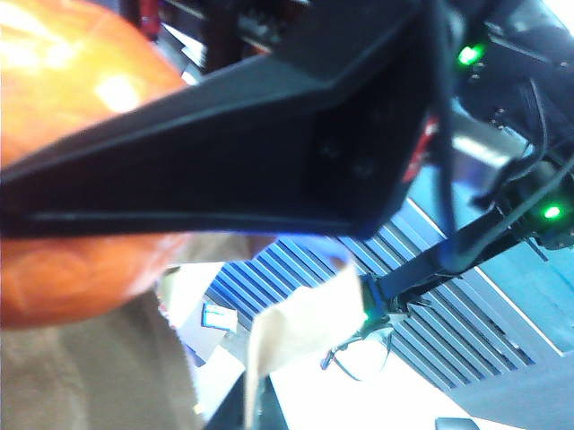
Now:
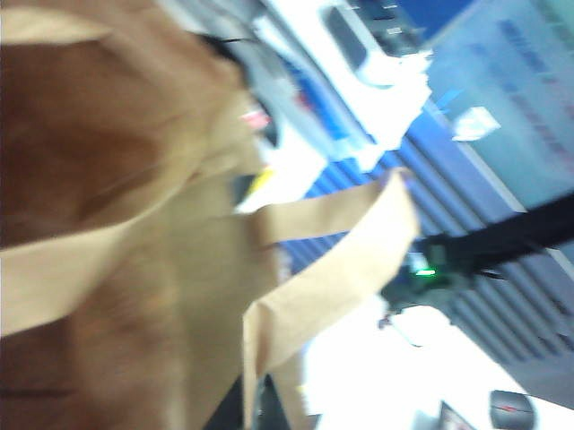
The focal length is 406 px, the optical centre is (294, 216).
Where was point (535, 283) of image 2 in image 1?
[471, 306]
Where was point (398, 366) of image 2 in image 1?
[344, 404]
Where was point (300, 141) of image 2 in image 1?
hidden
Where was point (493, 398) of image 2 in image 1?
[437, 425]
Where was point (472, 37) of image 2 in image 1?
hidden
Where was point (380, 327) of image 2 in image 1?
[325, 366]
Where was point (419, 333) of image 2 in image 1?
[362, 368]
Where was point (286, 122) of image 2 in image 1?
hidden
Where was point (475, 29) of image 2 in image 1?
hidden
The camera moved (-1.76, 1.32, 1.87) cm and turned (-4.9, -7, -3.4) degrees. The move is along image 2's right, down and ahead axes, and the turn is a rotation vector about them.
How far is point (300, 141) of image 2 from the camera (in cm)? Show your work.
Same point in image 1: hidden, so can't triangulate
Estimated depth ≈ 67.7 cm
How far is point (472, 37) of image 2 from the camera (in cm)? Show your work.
Same point in image 1: hidden, so can't triangulate
Estimated depth ≈ 83.5 cm
